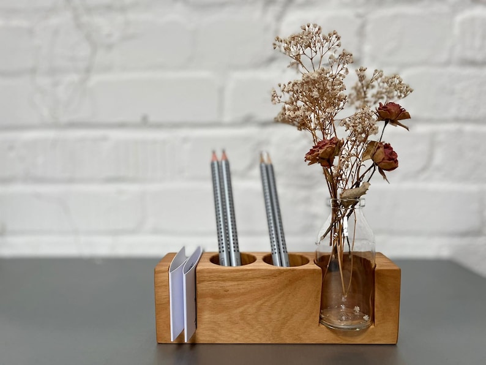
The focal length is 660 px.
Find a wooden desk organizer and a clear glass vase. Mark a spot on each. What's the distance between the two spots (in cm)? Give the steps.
Wooden desk organizer: at (272, 302), depth ≈ 66.5 cm
Clear glass vase: at (346, 267), depth ≈ 66.9 cm
Gap in the image plane ≈ 8.3 cm
Depth gap = 66.9 - 66.5 = 0.4 cm
Straight-line distance = √(gap in the image plane² + depth gap²) = √(8.3² + 0.4²) = 8.3 cm
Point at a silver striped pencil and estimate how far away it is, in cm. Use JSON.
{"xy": [229, 213], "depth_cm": 72.2}
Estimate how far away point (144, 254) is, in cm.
104.4
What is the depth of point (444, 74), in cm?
99.2
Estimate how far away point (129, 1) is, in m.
1.004
